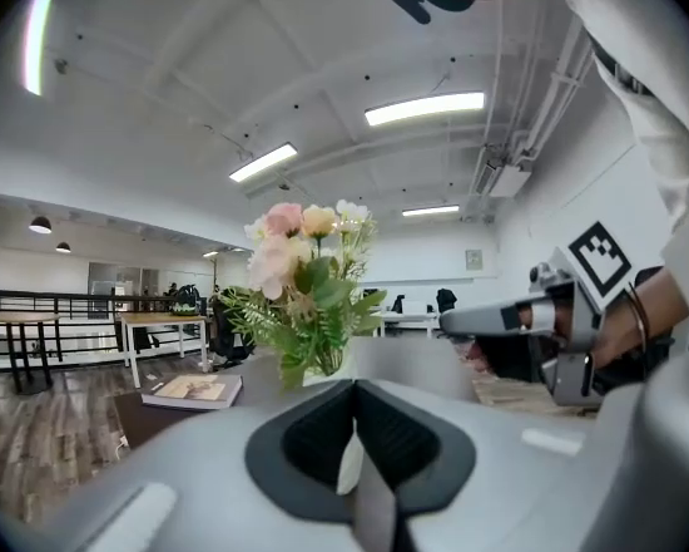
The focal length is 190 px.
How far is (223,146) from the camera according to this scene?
8.448 feet

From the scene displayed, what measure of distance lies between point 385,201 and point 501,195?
243.4 centimetres

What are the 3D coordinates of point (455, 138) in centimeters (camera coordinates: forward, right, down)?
(225.3, 165.1, -209.6)

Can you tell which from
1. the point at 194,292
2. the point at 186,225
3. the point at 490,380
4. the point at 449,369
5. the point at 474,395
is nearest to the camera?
the point at 474,395

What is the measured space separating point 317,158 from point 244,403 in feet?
11.529

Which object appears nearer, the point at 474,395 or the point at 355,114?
the point at 474,395

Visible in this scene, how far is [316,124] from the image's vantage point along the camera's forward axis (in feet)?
7.984

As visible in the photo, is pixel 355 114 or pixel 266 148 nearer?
pixel 355 114

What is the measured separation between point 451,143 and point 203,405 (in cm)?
356.3

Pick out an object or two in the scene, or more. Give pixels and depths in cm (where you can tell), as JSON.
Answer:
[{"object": "book", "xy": [193, 392], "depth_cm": 33.2}, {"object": "flowers", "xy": [300, 260]}]

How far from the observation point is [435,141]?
7.723ft

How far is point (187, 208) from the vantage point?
270.3cm

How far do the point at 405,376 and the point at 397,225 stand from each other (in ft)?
16.679

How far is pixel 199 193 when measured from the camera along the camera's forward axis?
2904 mm

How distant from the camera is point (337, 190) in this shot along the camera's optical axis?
4.006m

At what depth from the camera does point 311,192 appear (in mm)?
4098

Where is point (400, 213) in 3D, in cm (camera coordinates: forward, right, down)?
(471.0, 144.9, -163.4)

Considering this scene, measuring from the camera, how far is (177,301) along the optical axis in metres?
1.975
